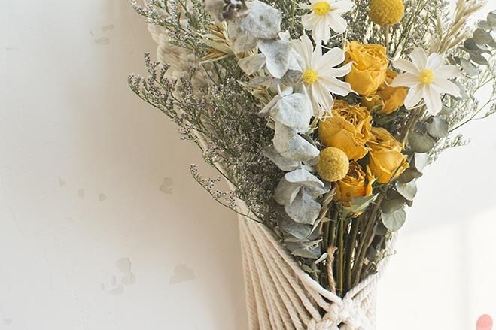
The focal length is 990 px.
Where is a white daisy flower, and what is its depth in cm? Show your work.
Position in the image: (322, 74)
Endpoints: (306, 34), (330, 112)
Size in the image = sqrt((330 - 306)^2 + (112 - 34)^2) = 82 px
Actual size: about 5.5 cm
Depth = focal length * actual size / size in the image = 990 * 5.5 / 82 = 66.4 cm
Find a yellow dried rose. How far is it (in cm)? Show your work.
Position in the image: (346, 129)
Endpoints: (334, 101), (360, 158)
Size in the image = sqrt((360 - 334)^2 + (158 - 101)^2) = 63 px
Actual size: about 4.3 cm
Depth = focal length * actual size / size in the image = 990 * 4.3 / 63 = 67.6 cm
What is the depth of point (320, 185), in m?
0.679
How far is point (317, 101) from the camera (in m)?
0.669
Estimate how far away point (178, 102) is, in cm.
72.0
